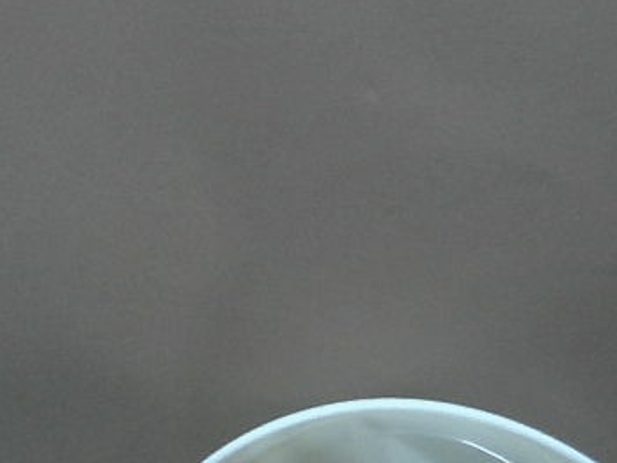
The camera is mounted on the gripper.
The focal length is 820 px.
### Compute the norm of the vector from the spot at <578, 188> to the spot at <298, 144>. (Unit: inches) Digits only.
2.6

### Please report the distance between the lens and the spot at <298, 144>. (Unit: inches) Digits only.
8.0

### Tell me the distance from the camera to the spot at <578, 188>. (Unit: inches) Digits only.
7.6

